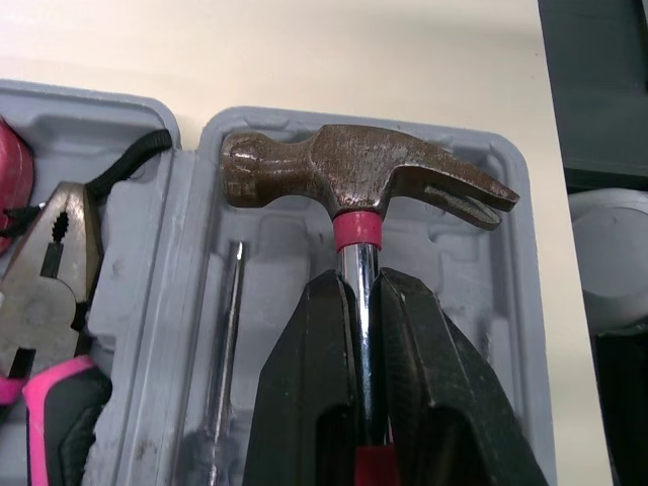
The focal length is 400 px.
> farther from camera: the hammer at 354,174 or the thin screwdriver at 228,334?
thin screwdriver
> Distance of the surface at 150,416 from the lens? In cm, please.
11.2
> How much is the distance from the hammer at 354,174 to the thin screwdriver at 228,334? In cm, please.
6.4
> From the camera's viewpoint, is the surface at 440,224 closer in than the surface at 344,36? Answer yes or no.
yes
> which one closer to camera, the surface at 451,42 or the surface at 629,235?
surface at 451,42
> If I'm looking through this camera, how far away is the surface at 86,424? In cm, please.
11.3
